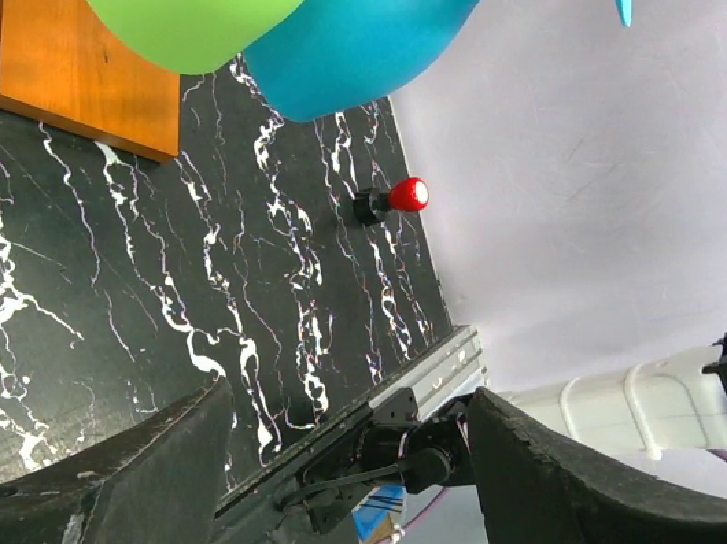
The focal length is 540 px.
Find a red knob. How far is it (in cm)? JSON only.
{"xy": [408, 198], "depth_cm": 56.1}
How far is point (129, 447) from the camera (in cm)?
9.6
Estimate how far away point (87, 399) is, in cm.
35.5
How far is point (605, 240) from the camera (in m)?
0.619
